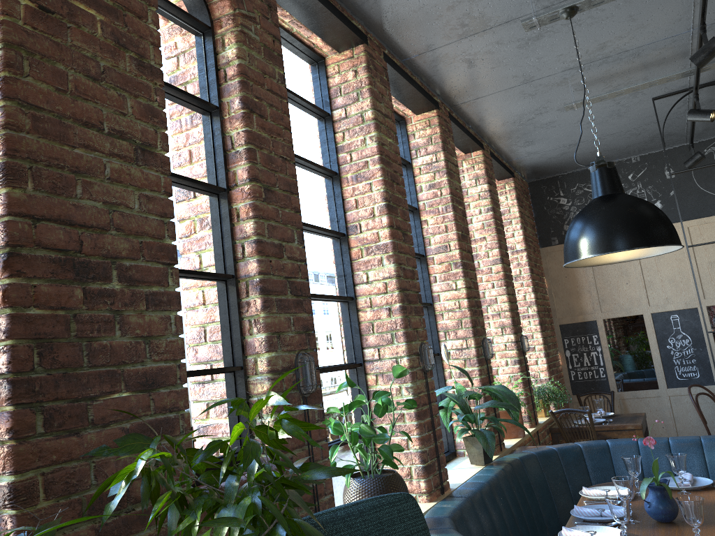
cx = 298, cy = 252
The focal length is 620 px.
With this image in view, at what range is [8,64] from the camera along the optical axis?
1.37 metres

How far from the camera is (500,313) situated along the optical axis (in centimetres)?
519

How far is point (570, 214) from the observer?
689 cm

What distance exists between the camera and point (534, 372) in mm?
6158

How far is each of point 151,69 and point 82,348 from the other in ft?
2.77

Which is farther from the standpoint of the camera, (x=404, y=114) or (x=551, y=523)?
(x=404, y=114)

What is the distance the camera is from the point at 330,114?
11.1 ft

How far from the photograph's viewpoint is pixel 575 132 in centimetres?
560

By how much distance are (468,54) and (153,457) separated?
11.4 ft

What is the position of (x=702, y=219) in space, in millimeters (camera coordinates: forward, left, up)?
(6213, -4068, 330)

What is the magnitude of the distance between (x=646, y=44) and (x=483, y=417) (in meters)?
2.64

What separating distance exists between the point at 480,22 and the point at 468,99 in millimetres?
1104

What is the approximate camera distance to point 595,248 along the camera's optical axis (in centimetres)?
283

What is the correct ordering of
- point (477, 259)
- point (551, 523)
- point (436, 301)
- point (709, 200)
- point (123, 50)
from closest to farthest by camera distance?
point (123, 50) → point (551, 523) → point (436, 301) → point (477, 259) → point (709, 200)

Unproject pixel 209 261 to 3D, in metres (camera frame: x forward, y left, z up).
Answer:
(2.07, 0.30, -0.03)

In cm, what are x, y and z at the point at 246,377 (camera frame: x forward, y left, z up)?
(206, 17, -42)

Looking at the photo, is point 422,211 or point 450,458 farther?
point 422,211

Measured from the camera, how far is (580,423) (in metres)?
5.46

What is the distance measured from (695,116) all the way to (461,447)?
298cm

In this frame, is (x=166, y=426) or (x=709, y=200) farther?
(x=709, y=200)

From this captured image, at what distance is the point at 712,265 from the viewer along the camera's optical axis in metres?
6.13

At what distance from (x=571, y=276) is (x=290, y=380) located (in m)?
5.61

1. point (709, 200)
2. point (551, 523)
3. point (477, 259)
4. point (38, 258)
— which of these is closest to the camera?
point (38, 258)
